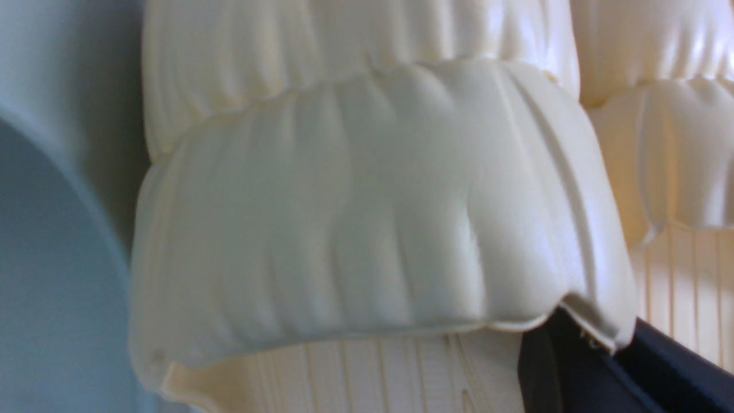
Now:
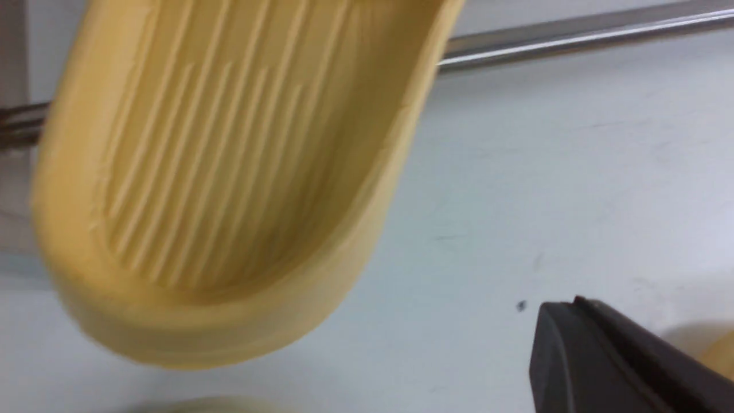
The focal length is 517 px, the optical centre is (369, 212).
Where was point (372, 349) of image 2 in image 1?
out of view
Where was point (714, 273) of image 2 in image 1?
out of view
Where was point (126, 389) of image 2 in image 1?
out of view
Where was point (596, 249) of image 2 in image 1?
out of view
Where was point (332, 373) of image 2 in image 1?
out of view
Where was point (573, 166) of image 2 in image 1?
out of view
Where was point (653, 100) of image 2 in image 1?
out of view
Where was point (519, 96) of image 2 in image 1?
out of view
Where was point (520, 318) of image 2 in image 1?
out of view
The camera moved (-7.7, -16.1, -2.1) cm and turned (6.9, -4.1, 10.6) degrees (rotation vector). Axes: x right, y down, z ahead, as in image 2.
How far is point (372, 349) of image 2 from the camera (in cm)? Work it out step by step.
Match in image 1: out of view, so can't triangulate
Depth by eye ≈ 21.4 cm
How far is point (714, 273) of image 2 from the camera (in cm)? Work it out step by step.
Match in image 1: out of view, so can't triangulate
Depth by eye ≈ 23.2 cm
